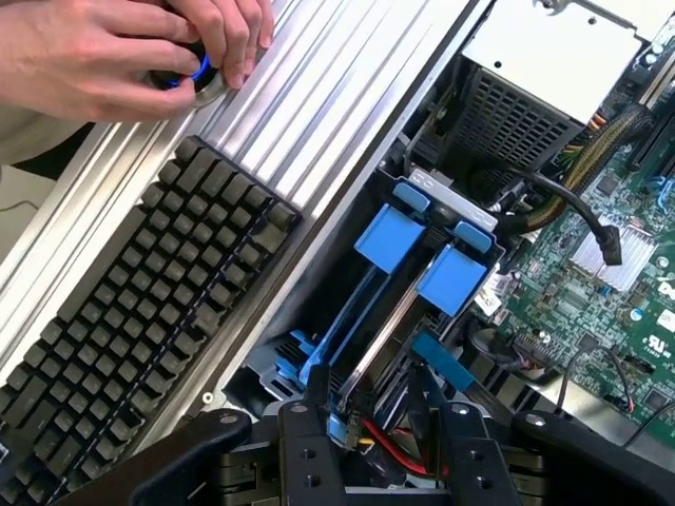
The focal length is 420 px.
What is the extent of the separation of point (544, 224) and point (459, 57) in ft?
0.374

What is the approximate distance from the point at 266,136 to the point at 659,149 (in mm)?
308

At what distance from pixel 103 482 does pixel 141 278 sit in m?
0.281

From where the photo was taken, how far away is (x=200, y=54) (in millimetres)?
343

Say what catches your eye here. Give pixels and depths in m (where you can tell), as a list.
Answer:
- disk [391, 326]: 0.193 m
- red cable [394, 455]
- keyboard [138, 316]: 0.333 m

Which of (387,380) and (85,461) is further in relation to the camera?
(85,461)

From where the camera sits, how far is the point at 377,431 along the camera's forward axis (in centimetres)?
17.8

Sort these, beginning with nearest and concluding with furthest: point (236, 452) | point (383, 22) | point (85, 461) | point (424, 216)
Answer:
1. point (236, 452)
2. point (424, 216)
3. point (85, 461)
4. point (383, 22)

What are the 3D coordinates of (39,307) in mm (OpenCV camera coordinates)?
(-276, 46, 380)

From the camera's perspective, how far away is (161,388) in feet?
1.061

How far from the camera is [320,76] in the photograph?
0.366 meters

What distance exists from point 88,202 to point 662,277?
480 mm

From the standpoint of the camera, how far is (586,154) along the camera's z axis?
23.2 cm

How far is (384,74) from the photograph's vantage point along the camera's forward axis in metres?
0.358

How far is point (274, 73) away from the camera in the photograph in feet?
1.220

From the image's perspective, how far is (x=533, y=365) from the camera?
0.299 meters

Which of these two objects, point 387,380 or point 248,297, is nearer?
point 387,380

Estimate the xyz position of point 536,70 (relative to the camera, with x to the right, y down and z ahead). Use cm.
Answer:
(8.6, -8.1, 17.7)
